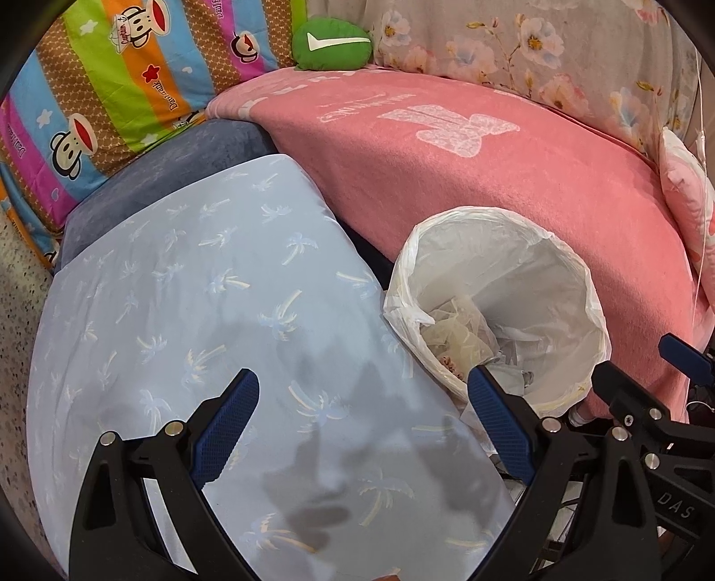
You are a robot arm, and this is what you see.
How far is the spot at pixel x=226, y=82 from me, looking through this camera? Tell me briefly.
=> Around 74.2 centimeters.
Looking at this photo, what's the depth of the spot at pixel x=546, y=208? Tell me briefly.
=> Approximately 28.6 centimeters.
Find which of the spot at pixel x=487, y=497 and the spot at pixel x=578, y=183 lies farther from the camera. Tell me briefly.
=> the spot at pixel x=578, y=183
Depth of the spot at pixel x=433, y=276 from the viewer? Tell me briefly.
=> It's roughly 37.6 centimeters from the lens.
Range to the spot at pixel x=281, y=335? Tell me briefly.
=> About 24.0 centimeters.
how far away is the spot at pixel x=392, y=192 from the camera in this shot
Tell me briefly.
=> Its depth is about 44.1 centimeters.
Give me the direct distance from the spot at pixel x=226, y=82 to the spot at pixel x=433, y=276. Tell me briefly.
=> ~108.4 centimeters
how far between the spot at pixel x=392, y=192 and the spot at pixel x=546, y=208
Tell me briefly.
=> About 25.1 centimeters.
